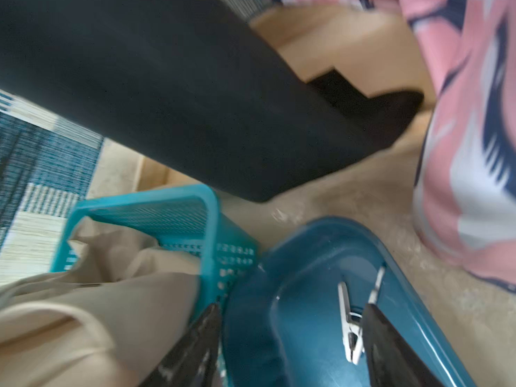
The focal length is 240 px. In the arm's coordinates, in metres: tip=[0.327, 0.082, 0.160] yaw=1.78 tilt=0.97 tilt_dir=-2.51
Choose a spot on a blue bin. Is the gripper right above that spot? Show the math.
Blue bin: at (314, 239)
Where the gripper would land: (377, 304)
Error right in the image: about -0.039 m
Error up in the image: about 0.050 m
Image right, in the arm's axes = (cos(yaw), sin(yaw)) = (cos(1.78), sin(1.78)) = (-0.208, 0.978)
Image up, in the arm's axes = (-sin(yaw), cos(yaw)) = (-0.978, -0.208)
Move = error right * image right + error up * image up = -0.039 * (-0.208, 0.978) + 0.050 * (-0.978, -0.208) = (-0.041, -0.049) m
Target = tip + move = (0.327, 0.082) + (-0.041, -0.049) = (0.286, 0.033) m
Distance to move = sqrt((-0.041)^2 + (-0.049)^2) = 0.064 m
Lined up (within 0.02 m)? 0.064 >= 0.02, so no
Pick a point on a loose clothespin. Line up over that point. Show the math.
Loose clothespin: at (350, 323)
Where the gripper would land: (377, 304)
Error right in the image: about -0.025 m
Error up in the image: about -0.015 m
Image right, in the arm's axes = (cos(yaw), sin(yaw)) = (cos(1.78), sin(1.78)) = (-0.208, 0.978)
Image up, in the arm's axes = (-sin(yaw), cos(yaw)) = (-0.978, -0.208)
Move = error right * image right + error up * image up = -0.025 * (-0.208, 0.978) + (-0.015) * (-0.978, -0.208) = (0.020, -0.021) m
Target = tip + move = (0.327, 0.082) + (0.020, -0.021) = (0.347, 0.061) m
Distance to move = sqrt(0.020^2 + (-0.021)^2) = 0.029 m
Already lined up (within 0.02 m)? 0.029 >= 0.02, so no
